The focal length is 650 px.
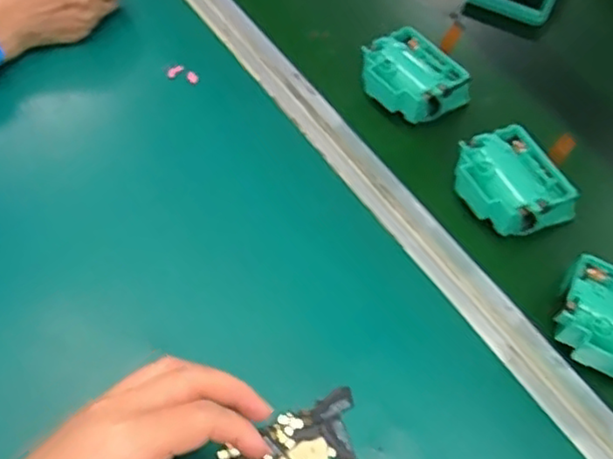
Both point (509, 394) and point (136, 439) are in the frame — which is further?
point (509, 394)

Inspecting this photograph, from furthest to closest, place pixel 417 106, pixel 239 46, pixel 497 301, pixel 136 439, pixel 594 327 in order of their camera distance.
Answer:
pixel 239 46, pixel 417 106, pixel 497 301, pixel 594 327, pixel 136 439

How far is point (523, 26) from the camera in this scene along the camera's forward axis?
2.109 feet

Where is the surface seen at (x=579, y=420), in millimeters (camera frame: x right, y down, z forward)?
(167, 117, 397)

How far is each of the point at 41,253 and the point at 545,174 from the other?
1.516 ft

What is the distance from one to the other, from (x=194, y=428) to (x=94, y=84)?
1.136 feet

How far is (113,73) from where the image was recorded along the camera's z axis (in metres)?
0.55

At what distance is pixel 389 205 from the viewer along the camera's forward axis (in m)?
0.49

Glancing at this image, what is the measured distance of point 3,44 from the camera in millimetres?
531

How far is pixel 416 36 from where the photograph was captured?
567 mm

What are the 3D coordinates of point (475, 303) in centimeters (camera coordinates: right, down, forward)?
(11.5, 5.0, 44.2)

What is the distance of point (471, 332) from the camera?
428 mm

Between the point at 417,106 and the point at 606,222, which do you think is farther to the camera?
the point at 606,222

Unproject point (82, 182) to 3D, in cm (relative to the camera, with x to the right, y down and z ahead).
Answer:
(-21.0, -4.4, 60.7)

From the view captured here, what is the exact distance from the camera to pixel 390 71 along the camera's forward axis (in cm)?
53.9

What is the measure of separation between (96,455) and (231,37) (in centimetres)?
40.8

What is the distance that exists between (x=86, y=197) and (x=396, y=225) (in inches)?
12.23

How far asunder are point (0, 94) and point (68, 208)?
0.415 ft

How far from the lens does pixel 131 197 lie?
63.5 cm

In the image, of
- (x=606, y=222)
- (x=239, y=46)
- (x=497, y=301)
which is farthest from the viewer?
(x=606, y=222)

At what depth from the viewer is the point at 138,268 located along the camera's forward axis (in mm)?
673

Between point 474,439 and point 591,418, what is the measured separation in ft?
0.24

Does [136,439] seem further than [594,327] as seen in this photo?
No
